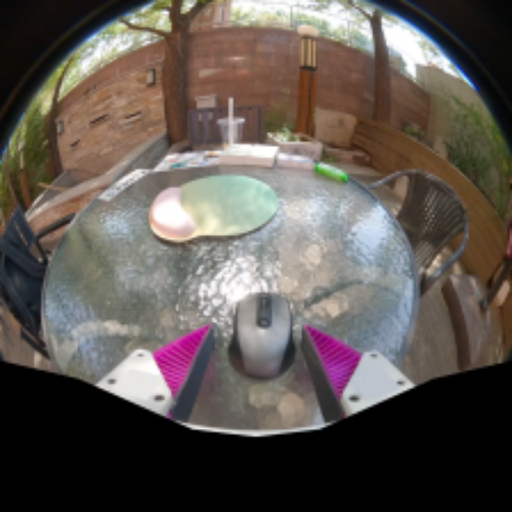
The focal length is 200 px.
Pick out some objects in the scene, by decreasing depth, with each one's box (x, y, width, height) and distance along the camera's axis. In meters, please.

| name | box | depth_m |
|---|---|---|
| white planter box | [267, 133, 55, 27] | 1.578 |
| wooden bench | [187, 105, 76, 41] | 1.050 |
| clear plastic cup | [217, 117, 28, 32] | 0.537 |
| white box | [219, 144, 60, 23] | 0.500 |
| green marker | [315, 162, 32, 21] | 0.468 |
| green mouse pad | [149, 176, 130, 66] | 0.354 |
| gray computer mouse | [229, 293, 66, 86] | 0.155 |

